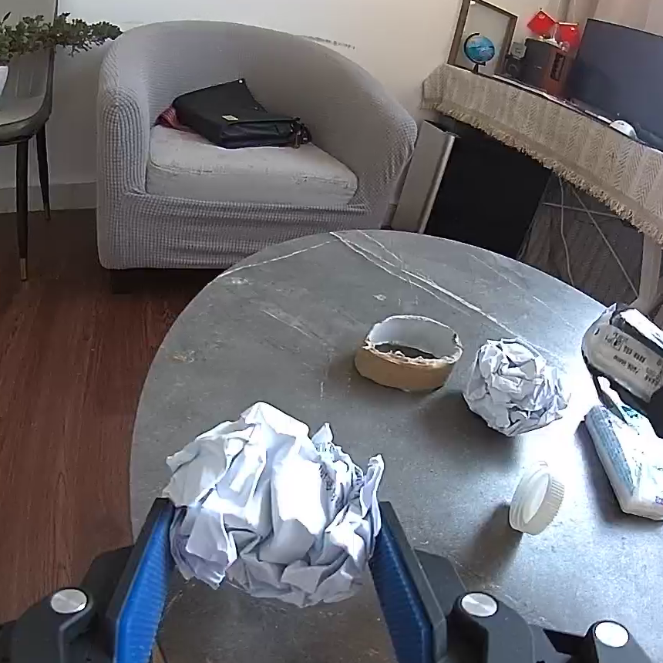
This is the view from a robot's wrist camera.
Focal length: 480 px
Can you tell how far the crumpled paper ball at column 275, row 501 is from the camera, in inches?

Around 4.2 inches

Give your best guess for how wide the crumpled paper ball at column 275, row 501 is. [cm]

Around 5.4 centimeters

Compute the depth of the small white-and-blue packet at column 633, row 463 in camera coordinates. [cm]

Around 19.5 centimeters

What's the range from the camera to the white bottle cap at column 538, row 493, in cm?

Around 16.6 centimeters

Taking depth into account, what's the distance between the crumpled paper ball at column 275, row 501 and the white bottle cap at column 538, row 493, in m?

Around 0.123 meters

